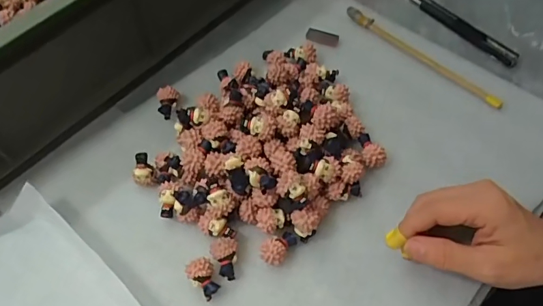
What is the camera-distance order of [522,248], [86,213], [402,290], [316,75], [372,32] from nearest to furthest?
[522,248] < [402,290] < [86,213] < [316,75] < [372,32]

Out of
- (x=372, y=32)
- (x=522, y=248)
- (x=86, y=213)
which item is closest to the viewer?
(x=522, y=248)

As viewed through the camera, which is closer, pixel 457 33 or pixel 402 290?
pixel 402 290

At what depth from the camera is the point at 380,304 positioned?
323 mm

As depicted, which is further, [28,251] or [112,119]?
[112,119]

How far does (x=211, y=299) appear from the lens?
332 millimetres

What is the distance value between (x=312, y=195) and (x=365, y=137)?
0.079 meters

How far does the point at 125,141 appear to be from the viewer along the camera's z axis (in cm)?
41.7

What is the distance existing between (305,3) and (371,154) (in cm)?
21.5

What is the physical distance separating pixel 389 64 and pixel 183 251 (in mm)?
268

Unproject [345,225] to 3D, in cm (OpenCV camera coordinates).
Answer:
(5.9, 5.8, 35.8)

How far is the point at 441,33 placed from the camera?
46.9cm

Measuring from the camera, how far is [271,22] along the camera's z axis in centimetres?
48.9

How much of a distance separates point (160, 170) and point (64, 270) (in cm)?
10.7

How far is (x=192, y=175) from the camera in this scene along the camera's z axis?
0.372 meters

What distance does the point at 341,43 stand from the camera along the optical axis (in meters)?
0.469

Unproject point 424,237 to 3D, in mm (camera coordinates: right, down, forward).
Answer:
(106, 58, 309)

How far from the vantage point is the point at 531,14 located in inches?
18.54

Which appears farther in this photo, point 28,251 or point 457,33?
point 457,33

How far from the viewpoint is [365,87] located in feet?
1.412

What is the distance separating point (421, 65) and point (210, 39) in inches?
8.93

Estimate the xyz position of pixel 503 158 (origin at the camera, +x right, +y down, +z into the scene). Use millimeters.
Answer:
(205, 5, 395)

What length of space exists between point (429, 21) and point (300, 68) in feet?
0.524
